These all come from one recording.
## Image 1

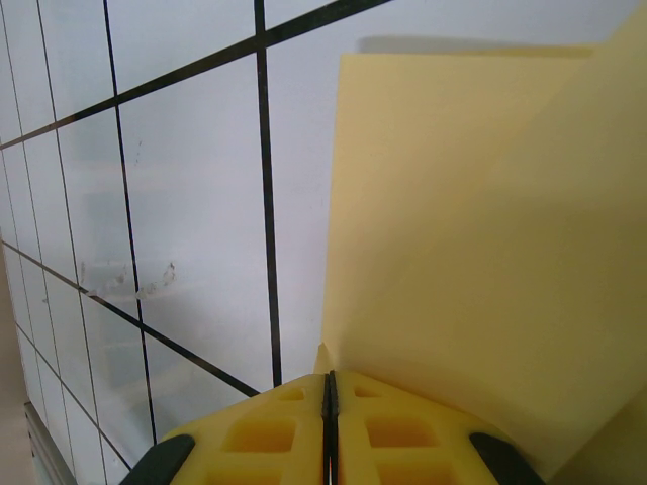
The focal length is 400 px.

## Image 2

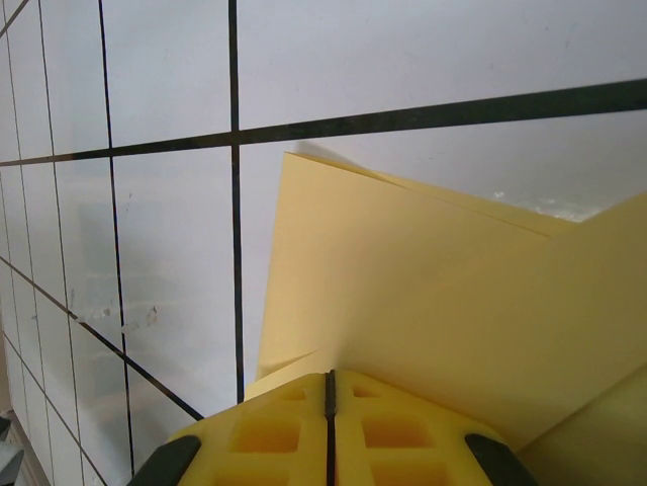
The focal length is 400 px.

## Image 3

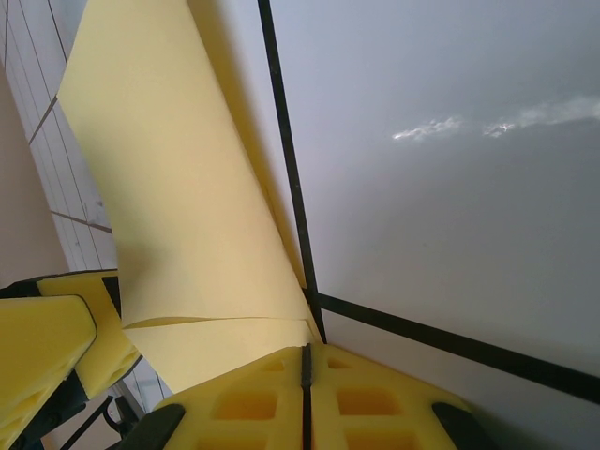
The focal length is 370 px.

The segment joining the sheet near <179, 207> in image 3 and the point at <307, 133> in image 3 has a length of 2.4 inches.
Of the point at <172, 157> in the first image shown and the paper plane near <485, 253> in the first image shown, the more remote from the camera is the point at <172, 157> in the first image shown.
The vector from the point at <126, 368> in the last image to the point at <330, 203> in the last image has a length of 5.9 inches.
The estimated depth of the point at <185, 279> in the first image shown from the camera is 5.7 inches.
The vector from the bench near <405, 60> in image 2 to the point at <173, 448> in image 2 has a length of 3.1 inches.
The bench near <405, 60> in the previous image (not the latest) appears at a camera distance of 2.9 inches.
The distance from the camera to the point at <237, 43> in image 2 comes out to 4.3 inches.
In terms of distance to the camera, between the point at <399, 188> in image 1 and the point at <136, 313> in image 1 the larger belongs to the point at <136, 313> in image 1.
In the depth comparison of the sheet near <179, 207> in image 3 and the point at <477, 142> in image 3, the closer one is the point at <477, 142> in image 3.
